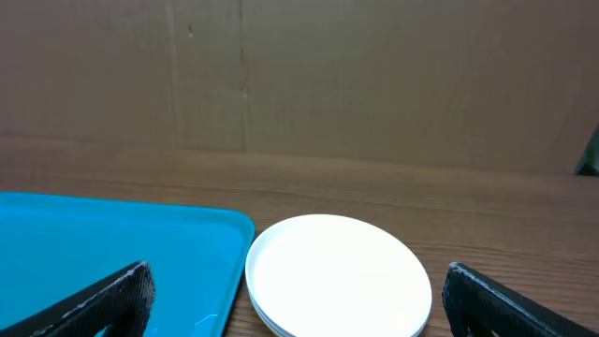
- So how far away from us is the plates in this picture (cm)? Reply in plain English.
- The plates sits about 34.1 centimetres away.
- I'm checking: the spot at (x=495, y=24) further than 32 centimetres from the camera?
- Yes
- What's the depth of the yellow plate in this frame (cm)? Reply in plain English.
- The camera can't see the yellow plate from here.
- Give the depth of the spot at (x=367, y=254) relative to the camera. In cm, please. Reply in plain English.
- That's 36.1 centimetres.
